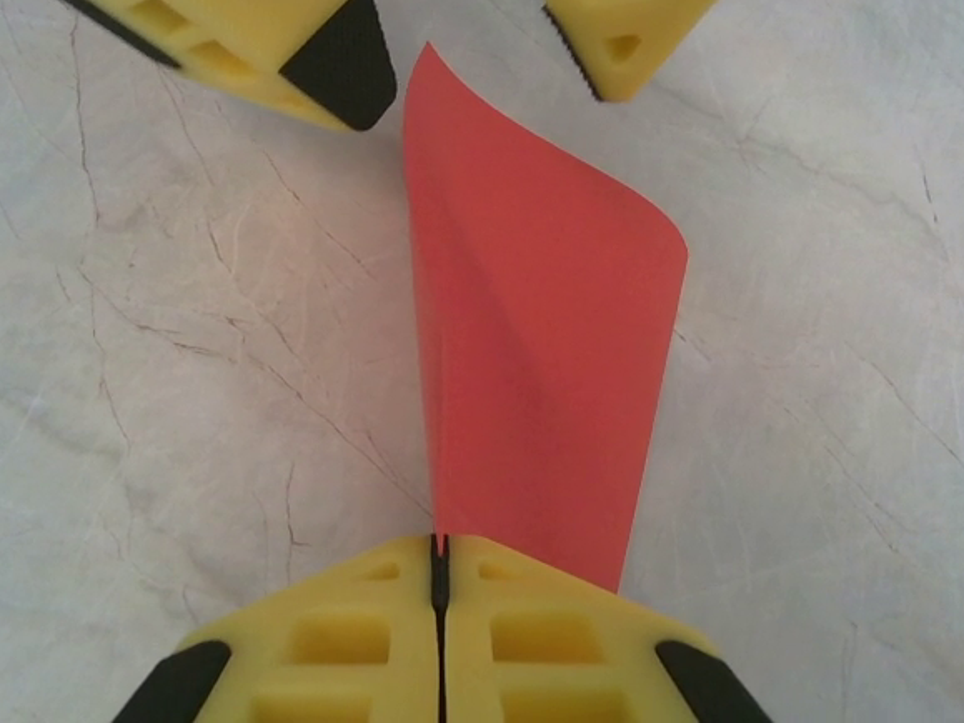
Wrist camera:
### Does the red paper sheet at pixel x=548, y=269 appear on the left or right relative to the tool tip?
right

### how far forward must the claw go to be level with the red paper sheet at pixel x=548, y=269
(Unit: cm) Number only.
8.9

